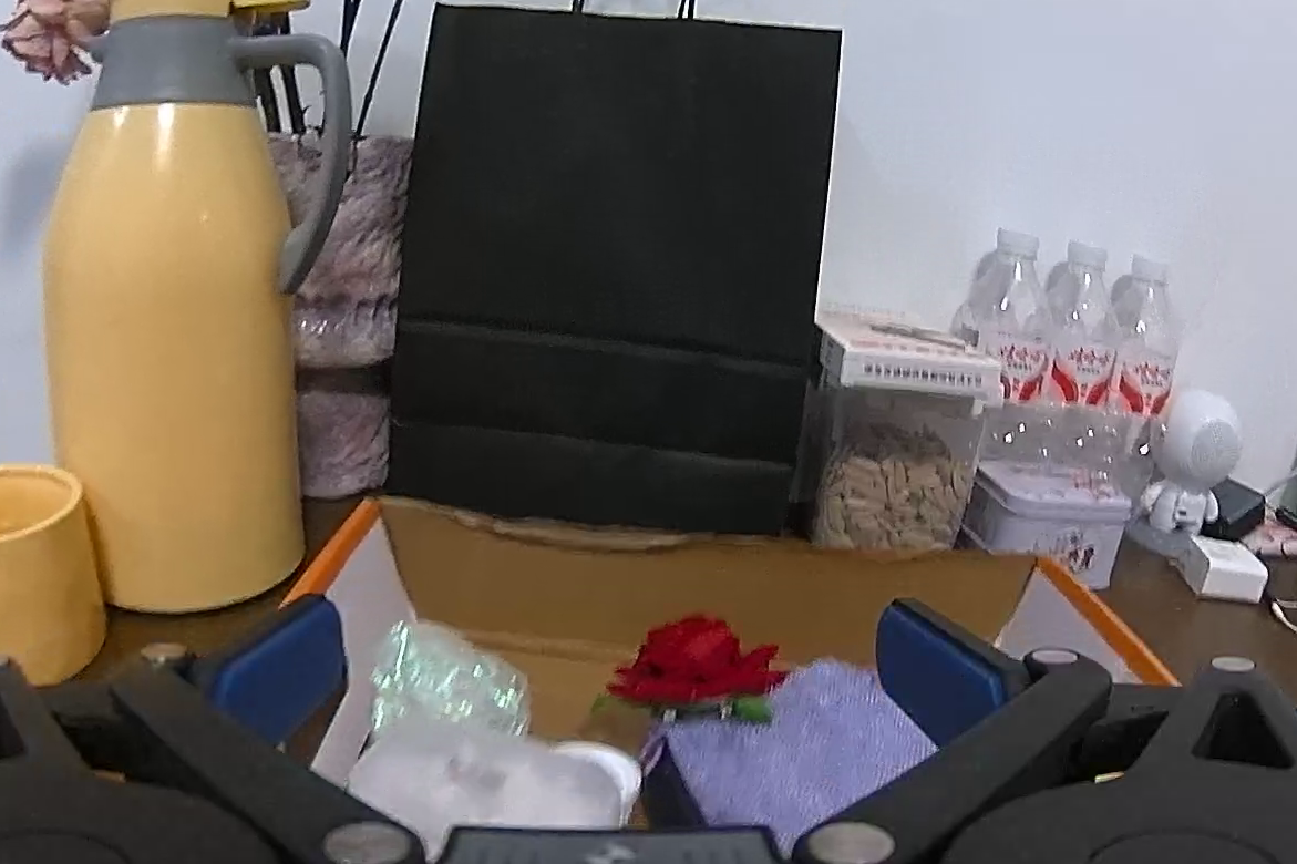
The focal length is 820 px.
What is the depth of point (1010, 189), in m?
0.555
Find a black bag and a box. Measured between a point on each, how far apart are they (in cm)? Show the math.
Black bag: at (619, 182), depth ≈ 47.2 cm
Box: at (1068, 517), depth ≈ 47.5 cm
Difference across the image ≈ 35.7 cm
Depth difference = 47.5 − 47.2 = 0.3 cm
Straight-line distance = √(difference across the image² + depth difference²) = √(35.7² + 0.3²) = 35.7 cm
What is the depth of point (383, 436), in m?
0.540
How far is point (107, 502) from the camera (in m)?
0.344
